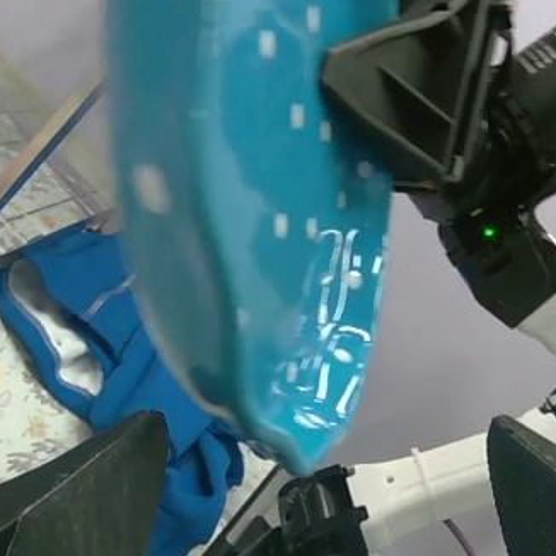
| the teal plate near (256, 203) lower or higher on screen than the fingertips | higher |
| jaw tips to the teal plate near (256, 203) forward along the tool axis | 7 cm |
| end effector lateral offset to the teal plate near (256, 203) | left by 2 cm |
